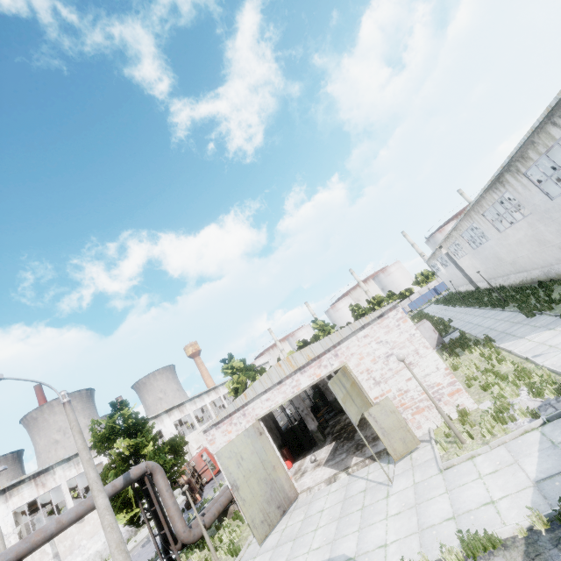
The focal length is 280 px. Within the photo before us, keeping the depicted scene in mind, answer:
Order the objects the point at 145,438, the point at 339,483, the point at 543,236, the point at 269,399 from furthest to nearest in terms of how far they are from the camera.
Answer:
the point at 543,236
the point at 145,438
the point at 269,399
the point at 339,483

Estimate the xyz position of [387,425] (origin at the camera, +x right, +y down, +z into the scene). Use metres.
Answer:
(4.23, 5.76, 11.13)

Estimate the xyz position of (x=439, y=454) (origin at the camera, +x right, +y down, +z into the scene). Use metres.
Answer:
(5.50, 6.01, 9.70)

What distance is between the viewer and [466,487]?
7.66 metres

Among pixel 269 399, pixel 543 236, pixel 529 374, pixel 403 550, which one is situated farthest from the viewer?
pixel 543 236

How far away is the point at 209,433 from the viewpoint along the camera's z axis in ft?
51.1

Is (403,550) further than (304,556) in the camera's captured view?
No

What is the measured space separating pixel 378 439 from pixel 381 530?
19.6 feet

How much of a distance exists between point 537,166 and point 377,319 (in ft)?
39.3

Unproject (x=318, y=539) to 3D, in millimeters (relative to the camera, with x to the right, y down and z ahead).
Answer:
(1299, 8823, 9555)

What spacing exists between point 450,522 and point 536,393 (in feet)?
16.6

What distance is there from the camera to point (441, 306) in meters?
48.5

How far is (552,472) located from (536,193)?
51.2 ft

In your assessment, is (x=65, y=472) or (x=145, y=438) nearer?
(x=145, y=438)

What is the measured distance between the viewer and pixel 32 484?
81.1ft

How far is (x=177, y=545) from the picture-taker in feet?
45.7

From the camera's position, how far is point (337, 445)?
646 inches

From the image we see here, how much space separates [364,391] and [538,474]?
6509 millimetres

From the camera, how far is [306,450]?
63.7 feet

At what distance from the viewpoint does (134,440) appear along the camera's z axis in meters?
15.7

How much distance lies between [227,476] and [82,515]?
5.70m

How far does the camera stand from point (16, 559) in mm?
9141

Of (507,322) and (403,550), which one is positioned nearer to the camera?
(403,550)
